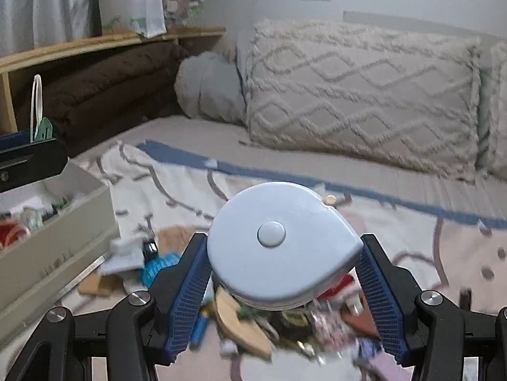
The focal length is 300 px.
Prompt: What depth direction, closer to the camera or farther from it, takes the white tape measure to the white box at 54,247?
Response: farther

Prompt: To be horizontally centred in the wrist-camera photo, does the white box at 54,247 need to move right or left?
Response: right

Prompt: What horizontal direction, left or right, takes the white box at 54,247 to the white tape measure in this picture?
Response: right

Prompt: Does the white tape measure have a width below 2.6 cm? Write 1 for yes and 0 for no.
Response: 0

